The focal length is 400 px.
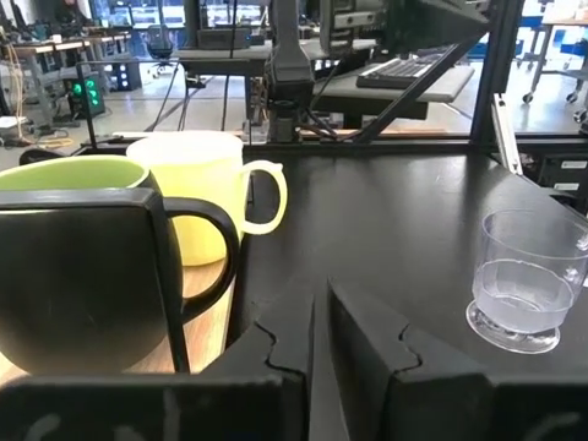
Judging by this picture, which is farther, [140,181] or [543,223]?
[543,223]

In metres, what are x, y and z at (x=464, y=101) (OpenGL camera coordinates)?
(0.353, 0.247, -0.828)

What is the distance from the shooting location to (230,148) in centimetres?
29.9

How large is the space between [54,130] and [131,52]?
1.33 meters

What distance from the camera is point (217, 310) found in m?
0.27

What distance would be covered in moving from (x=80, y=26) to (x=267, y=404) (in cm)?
496.5

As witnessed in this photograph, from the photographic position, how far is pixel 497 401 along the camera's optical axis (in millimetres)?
36

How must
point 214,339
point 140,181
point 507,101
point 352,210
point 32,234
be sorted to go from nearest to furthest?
point 32,234 → point 140,181 → point 214,339 → point 352,210 → point 507,101

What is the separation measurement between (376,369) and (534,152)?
0.80 metres

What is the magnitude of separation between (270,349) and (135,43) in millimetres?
5115

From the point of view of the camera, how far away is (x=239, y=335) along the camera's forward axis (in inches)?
12.23

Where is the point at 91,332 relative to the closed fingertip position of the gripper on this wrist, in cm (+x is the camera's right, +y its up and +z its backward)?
(-10.1, -3.2, -6.9)

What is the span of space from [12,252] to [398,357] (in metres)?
0.17

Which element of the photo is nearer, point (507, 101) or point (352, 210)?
point (352, 210)

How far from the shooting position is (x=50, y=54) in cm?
380.2

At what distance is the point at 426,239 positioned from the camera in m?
0.44

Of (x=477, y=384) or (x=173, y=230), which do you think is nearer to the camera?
(x=477, y=384)

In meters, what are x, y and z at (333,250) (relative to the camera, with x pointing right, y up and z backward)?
(0.042, -0.032, -0.423)

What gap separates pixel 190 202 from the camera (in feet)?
0.69

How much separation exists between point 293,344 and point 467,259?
382 millimetres

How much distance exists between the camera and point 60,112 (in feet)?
13.06

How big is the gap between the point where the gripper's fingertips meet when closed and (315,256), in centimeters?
30.4

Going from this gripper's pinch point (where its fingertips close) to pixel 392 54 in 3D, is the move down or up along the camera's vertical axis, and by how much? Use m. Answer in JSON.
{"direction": "up", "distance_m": 0.173}

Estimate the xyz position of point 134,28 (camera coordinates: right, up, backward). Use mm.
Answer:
(-1768, 2119, -4326)

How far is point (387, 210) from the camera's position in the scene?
511 mm

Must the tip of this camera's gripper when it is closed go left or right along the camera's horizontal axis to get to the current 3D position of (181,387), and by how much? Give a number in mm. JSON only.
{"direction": "left", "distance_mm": 17}

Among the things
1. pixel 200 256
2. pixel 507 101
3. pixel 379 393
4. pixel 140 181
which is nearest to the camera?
pixel 379 393
